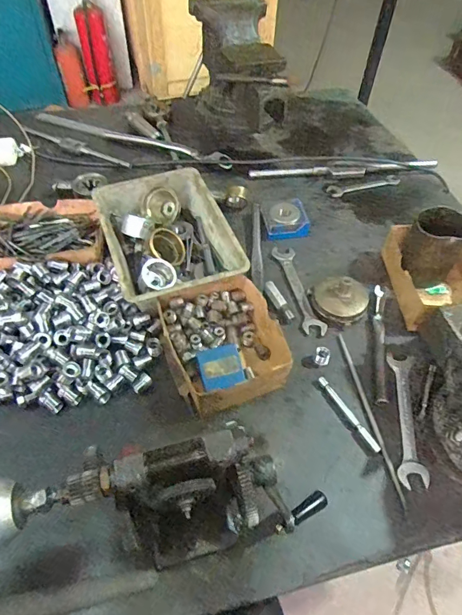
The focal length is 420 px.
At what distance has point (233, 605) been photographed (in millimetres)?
398

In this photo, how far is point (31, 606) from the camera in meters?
0.382

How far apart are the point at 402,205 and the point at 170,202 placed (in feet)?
1.408

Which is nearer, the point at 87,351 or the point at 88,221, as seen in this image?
the point at 87,351

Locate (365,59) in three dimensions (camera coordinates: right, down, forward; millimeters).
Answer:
(399, -733, 1231)

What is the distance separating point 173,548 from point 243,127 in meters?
0.797

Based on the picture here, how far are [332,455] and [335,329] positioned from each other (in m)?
0.178

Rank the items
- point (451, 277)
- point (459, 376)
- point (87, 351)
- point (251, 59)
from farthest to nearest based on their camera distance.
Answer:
point (251, 59)
point (451, 277)
point (87, 351)
point (459, 376)

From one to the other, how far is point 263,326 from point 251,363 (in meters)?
0.053

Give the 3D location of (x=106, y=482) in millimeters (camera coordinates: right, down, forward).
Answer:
(-88, 123, 293)

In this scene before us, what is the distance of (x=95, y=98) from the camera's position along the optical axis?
223.7cm

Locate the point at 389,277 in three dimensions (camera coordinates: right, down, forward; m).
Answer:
(0.247, -0.047, 0.648)

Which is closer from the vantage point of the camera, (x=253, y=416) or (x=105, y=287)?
(x=253, y=416)

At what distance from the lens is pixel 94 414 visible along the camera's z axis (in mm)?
504

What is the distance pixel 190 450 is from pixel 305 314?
332 mm

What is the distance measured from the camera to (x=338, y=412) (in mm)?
509

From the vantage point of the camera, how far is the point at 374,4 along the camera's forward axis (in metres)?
1.143

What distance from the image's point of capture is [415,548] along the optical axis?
0.430 metres

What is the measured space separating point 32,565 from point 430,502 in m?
0.410

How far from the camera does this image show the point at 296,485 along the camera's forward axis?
0.457 m

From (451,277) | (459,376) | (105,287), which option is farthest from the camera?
(451,277)

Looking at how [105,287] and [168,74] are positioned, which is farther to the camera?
[168,74]

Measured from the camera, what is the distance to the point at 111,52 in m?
2.149
